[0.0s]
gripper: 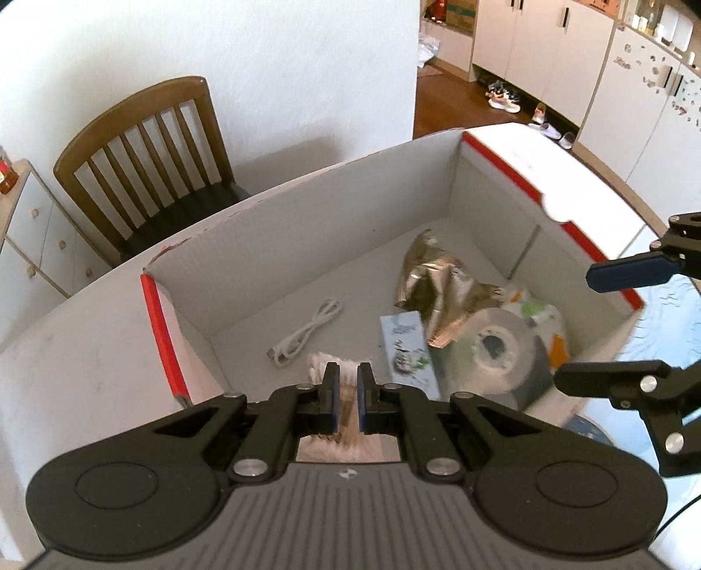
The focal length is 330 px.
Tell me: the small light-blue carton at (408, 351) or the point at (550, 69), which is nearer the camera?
Going with the small light-blue carton at (408, 351).

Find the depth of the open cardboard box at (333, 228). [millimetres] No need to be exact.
Roughly 263 mm.

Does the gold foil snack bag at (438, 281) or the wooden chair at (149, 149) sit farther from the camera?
The wooden chair is further away.

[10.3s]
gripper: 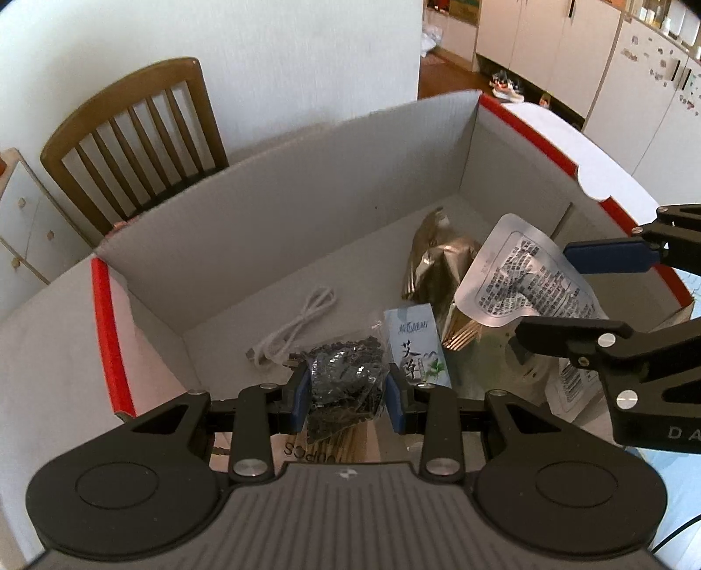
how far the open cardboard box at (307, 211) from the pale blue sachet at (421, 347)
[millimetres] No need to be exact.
roughly 112 mm

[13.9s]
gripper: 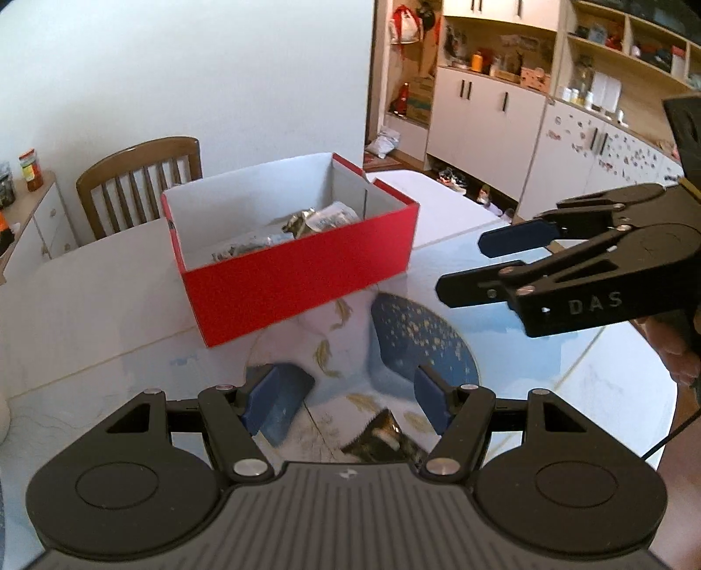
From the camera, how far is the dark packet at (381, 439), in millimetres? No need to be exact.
Around 243 mm.

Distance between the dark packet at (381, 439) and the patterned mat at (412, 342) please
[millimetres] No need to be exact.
About 142 mm apart.

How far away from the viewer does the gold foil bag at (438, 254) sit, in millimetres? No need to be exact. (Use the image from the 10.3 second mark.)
The depth is 196 mm.

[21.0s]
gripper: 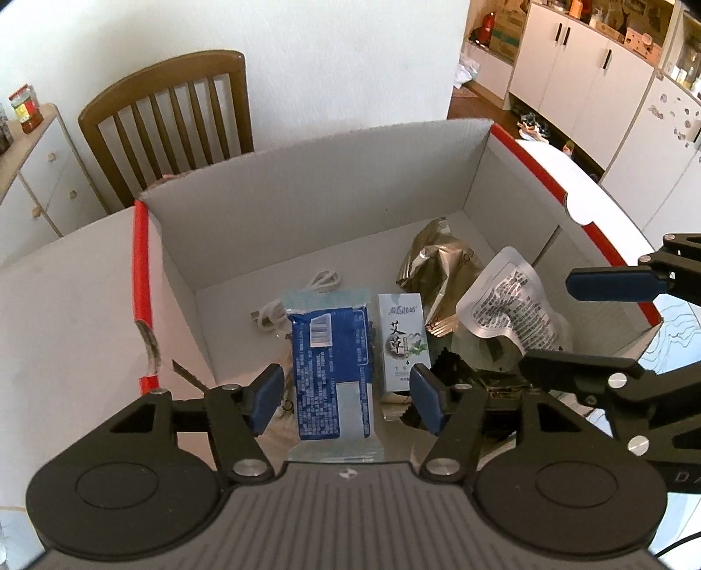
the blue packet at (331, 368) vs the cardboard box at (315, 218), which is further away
That would be the cardboard box.

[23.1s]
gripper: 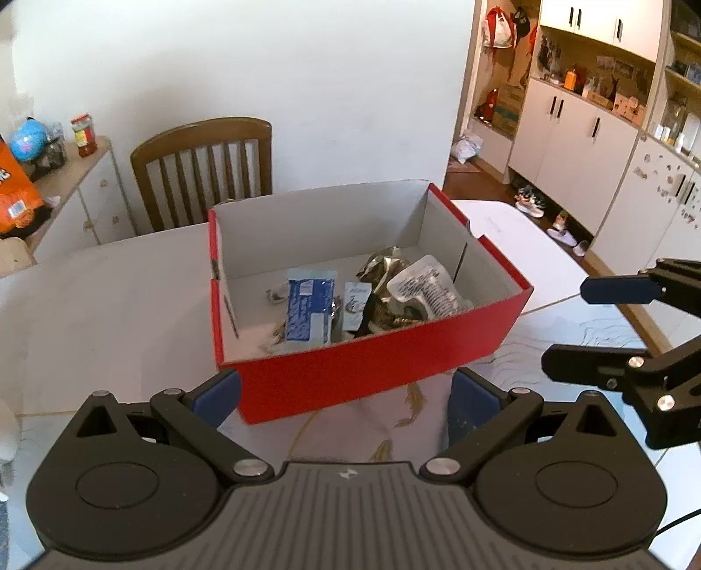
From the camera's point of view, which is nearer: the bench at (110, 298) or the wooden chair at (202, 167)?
I'd say the bench.

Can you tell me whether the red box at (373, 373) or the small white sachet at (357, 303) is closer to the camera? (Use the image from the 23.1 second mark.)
That would be the red box.

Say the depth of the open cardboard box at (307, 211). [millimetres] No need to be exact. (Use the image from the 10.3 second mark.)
210 mm or so.

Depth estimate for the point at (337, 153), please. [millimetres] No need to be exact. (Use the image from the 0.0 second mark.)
It's about 1146 mm away.

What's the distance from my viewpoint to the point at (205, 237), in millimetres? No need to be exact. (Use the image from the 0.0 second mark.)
The camera is 200 mm from the point at (205, 237).

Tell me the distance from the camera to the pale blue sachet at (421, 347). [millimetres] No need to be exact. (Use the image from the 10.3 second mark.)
Depth: 185 mm.

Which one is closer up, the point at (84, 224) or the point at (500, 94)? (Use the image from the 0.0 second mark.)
The point at (84, 224) is closest.

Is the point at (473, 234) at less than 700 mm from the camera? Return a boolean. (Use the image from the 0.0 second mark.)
True

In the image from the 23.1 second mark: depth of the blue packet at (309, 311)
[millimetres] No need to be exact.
I'd estimate 308 mm.

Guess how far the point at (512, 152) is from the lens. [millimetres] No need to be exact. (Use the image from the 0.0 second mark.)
That's 401 mm.

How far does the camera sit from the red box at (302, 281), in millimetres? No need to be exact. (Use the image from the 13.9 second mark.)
It's roughly 351 mm from the lens.

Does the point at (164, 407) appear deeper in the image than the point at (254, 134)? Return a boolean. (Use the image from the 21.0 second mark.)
False

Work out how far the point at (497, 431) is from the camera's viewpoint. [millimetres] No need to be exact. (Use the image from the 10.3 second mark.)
The camera is 74 mm from the point at (497, 431).

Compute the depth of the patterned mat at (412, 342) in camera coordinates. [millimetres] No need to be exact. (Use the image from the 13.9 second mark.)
The patterned mat at (412, 342) sits about 362 mm away.

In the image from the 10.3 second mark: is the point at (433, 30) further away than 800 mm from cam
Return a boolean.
True

